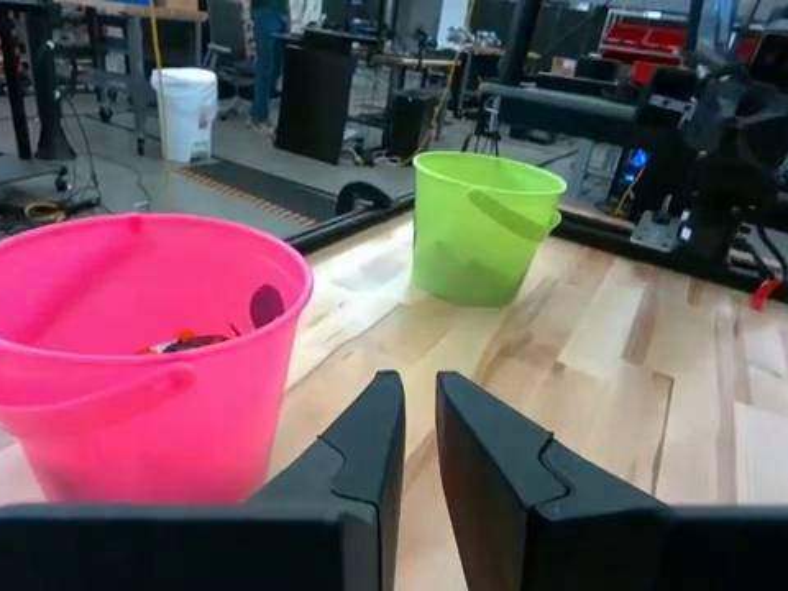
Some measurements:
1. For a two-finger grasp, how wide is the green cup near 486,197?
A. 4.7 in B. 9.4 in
A
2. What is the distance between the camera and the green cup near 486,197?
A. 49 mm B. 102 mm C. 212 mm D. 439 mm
D
